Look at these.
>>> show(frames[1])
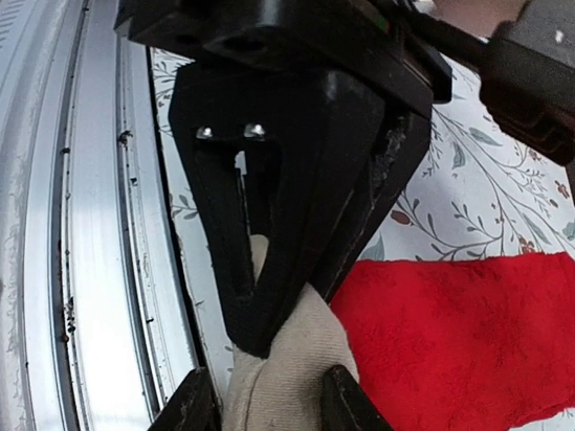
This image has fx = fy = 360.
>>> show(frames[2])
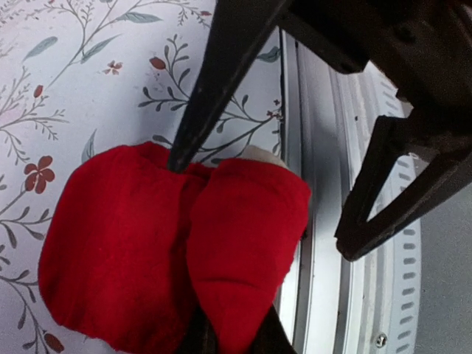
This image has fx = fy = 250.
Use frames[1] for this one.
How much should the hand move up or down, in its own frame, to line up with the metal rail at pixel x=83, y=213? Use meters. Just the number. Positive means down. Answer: -0.026
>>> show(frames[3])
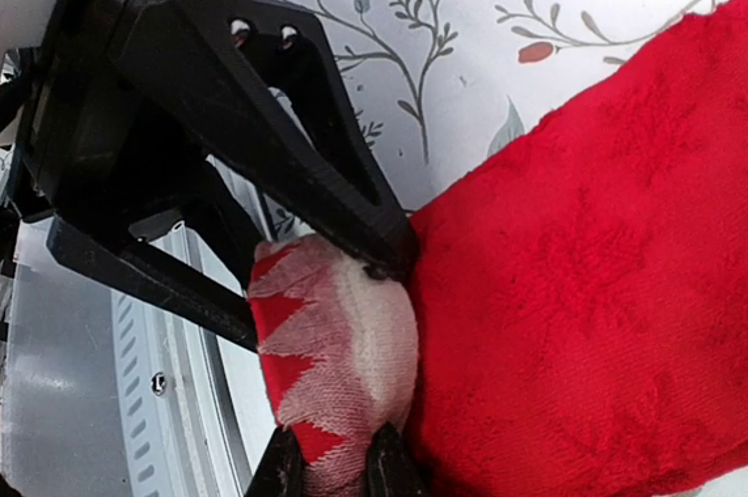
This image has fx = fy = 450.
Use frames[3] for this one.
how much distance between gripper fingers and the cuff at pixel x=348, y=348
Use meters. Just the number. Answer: 0.027
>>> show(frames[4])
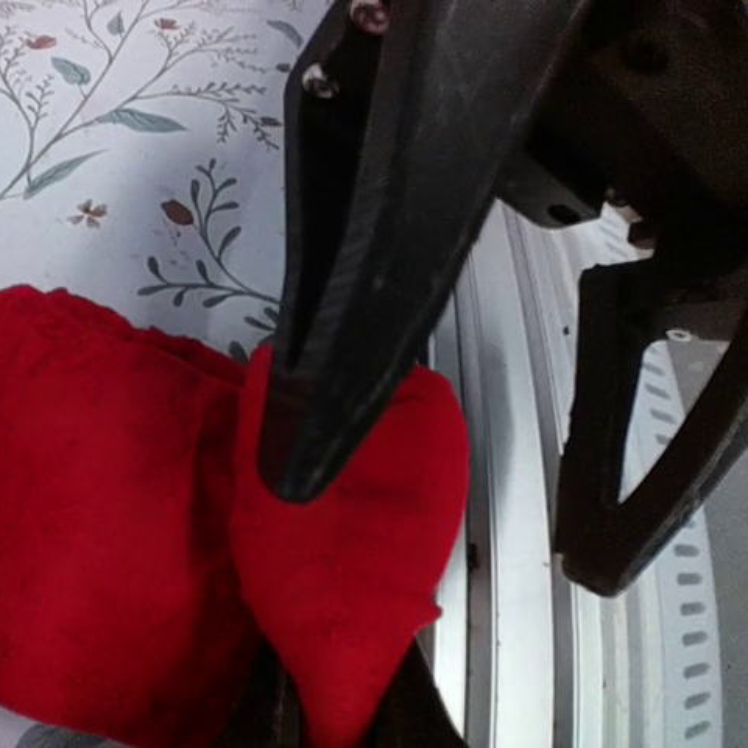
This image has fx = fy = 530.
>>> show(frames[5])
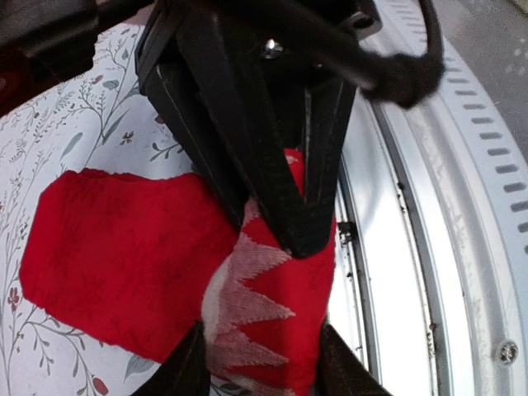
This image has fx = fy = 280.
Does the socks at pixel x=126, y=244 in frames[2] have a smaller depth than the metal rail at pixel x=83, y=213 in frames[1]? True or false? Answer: true
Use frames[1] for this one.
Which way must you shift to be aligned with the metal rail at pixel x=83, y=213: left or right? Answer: left
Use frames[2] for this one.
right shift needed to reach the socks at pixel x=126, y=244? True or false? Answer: false
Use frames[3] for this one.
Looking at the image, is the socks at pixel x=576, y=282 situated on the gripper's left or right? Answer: right
